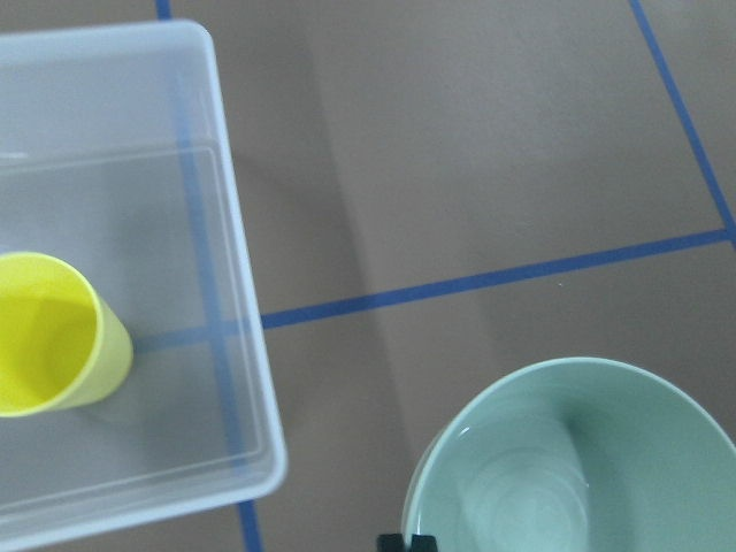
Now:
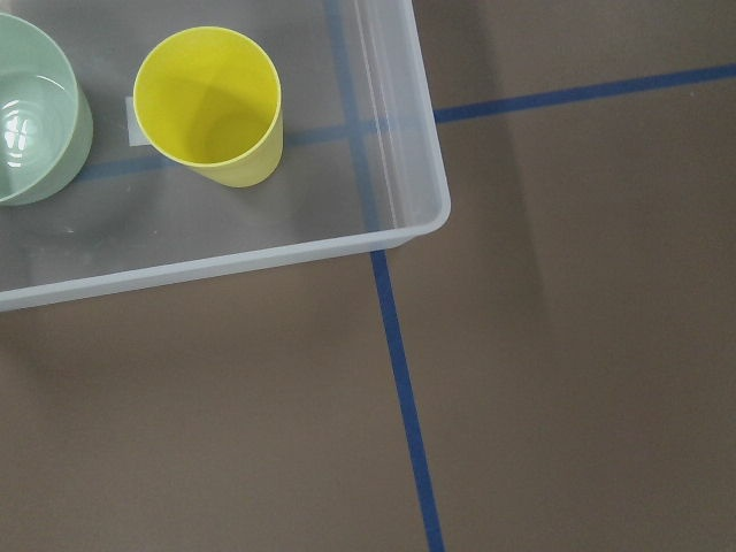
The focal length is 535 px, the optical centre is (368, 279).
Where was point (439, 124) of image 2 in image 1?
[308, 322]
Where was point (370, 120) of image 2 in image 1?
[234, 320]
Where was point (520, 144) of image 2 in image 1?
[393, 341]
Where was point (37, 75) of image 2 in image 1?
out of view
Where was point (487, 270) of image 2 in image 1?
[360, 485]
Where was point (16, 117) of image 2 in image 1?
out of view
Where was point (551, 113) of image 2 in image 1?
[424, 307]
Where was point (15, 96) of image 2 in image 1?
out of view
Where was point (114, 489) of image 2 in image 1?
out of view
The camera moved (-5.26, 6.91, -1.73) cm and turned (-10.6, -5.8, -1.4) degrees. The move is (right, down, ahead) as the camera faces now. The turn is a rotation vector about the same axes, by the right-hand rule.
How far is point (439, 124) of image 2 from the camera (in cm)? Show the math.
In image 1: (308, 322)
Lens distortion: small
Without the rotation = (308, 322) rotated by (10.6, 5.8, 1.4) degrees = (363, 222)
Shift in y = 222 - 124 = 98 px
Pixels from centre = 222 - 279 = -57 px
Depth = (focal length * move down - pixels from centre * move ahead) / shift = (535 * 6.91 - (-57) * (-1.73)) / 98 = (3696.85 - 98.61) / 98 = 3598.24 / 98 = 36.7 cm
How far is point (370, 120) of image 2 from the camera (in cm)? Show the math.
In image 1: (234, 320)
Lens distortion: small
Without the rotation = (234, 320) rotated by (10.6, 5.8, 1.4) degrees = (290, 218)
Shift in y = 218 - 120 = 98 px
Pixels from centre = 218 - 279 = -61 px
Depth = (focal length * move down - pixels from centre * move ahead) / shift = (535 * 6.91 - (-61) * (-1.73)) / 98 = (3696.85 - 105.53) / 98 = 3591.32 / 98 = 36.6 cm
